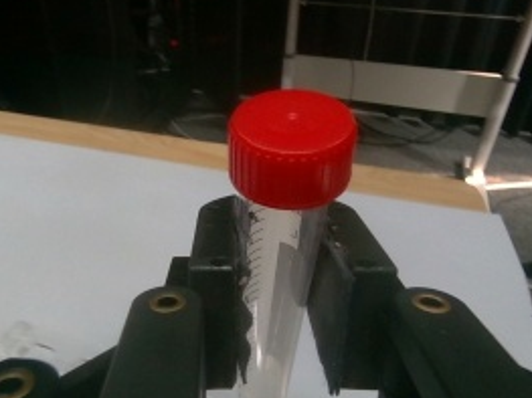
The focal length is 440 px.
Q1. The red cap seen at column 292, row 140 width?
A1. 1.7 cm.

